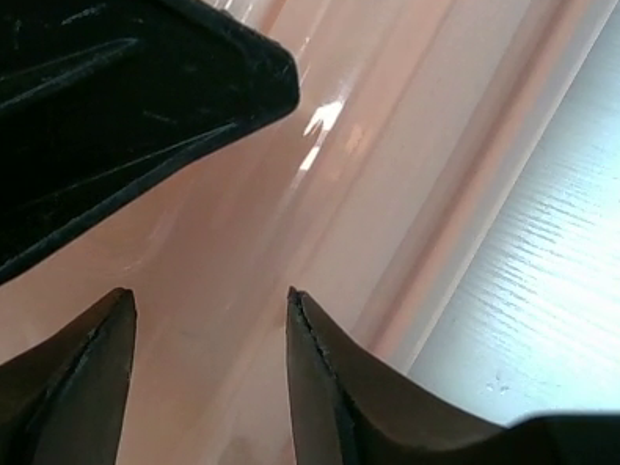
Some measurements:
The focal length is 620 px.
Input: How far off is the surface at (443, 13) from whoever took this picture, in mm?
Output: Roughly 224 millimetres
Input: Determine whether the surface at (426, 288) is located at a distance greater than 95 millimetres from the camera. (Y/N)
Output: Y
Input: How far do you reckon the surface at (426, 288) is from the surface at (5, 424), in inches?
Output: Roughly 6.7 inches
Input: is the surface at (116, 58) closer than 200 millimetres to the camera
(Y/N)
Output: Y
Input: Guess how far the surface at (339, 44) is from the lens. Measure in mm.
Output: Roughly 228 millimetres
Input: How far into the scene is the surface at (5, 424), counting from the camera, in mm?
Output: Roughly 66 millimetres
